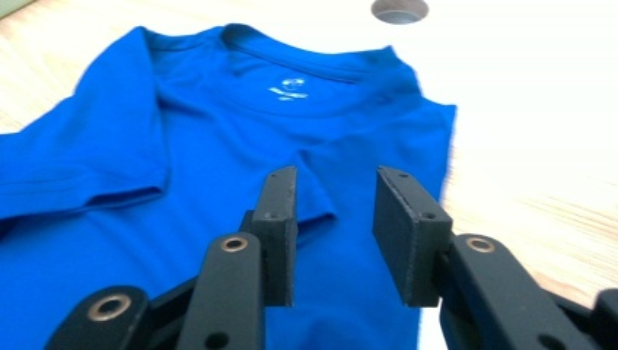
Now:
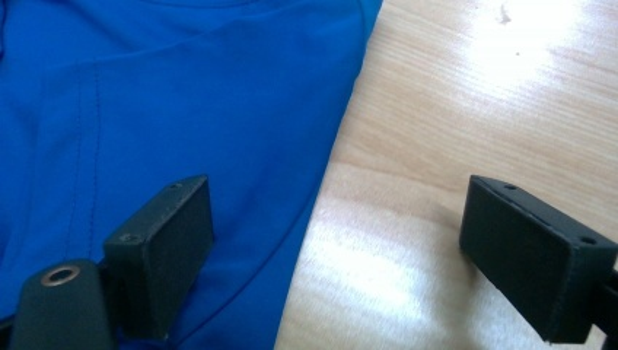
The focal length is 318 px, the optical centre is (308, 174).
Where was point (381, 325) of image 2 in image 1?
out of view
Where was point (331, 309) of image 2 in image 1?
out of view
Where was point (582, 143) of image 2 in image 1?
out of view
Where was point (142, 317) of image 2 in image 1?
on the gripper
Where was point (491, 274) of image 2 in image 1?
on the gripper
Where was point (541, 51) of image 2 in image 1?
hidden
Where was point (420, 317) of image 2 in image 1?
out of view
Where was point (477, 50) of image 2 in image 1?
hidden
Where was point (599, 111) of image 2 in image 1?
out of view
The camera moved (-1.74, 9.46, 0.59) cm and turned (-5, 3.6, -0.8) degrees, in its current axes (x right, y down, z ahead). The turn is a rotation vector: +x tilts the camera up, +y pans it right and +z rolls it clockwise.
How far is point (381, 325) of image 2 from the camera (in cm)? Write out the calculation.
Same point in image 1: out of view, so can't triangulate
Estimated depth ≈ 9.0 cm
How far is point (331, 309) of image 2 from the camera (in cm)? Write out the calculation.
Same point in image 1: out of view, so can't triangulate
Estimated depth ≈ 9.2 cm
